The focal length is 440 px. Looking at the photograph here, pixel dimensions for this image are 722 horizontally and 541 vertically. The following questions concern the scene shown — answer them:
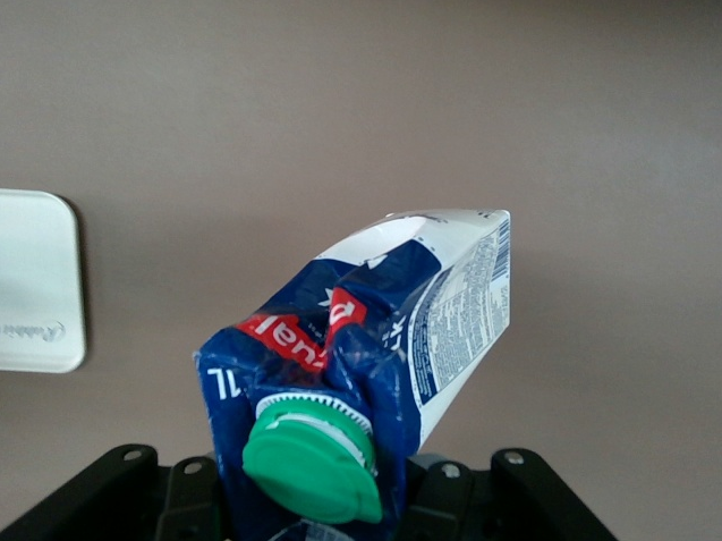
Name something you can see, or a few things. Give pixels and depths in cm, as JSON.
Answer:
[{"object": "milk", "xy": [390, 327], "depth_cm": 11.0}]

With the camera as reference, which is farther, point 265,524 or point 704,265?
point 704,265

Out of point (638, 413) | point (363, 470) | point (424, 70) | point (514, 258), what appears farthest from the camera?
point (638, 413)

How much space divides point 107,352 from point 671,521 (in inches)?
31.12

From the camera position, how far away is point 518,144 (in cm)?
49.3

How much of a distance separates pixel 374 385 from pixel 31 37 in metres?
0.58

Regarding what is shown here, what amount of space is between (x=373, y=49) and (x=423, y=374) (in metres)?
0.44

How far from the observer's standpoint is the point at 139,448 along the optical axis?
4.56 inches

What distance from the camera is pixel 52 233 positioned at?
0.51m

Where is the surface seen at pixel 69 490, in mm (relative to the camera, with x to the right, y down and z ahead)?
(-68, 52, 102)

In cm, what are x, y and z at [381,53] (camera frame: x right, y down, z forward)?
(2.2, -23.4, 47.3)

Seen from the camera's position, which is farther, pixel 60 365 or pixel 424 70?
pixel 60 365

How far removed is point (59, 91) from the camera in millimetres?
480

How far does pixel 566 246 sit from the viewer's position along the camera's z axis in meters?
0.52

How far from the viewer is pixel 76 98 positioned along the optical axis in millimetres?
481

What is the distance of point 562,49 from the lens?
1.548 feet

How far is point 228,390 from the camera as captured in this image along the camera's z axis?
0.10 metres

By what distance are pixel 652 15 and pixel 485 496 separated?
561 millimetres
